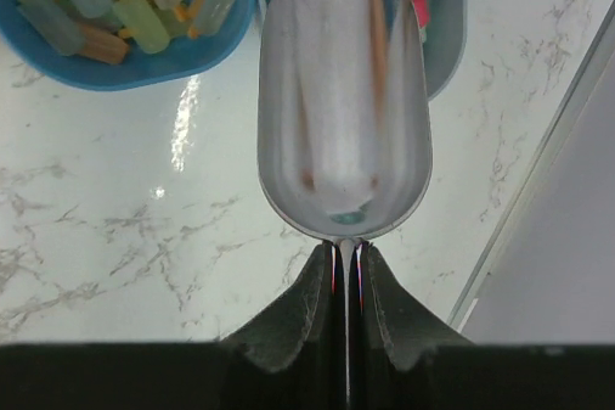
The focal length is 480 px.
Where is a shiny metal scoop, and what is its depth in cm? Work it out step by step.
Location: (344, 105)
Opposite edges: (259, 104), (427, 104)
Size in pixels = 427 − 259 = 168 px
Physical size ≈ 4.3 cm
Distance = focal length × physical size / size in pixels = 480 × 4.3 / 168 = 12.3 cm
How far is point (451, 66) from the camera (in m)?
0.249
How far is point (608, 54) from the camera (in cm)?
35.5
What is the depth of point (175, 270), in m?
0.306
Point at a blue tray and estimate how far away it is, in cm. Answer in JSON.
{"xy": [187, 56], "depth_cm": 22.4}
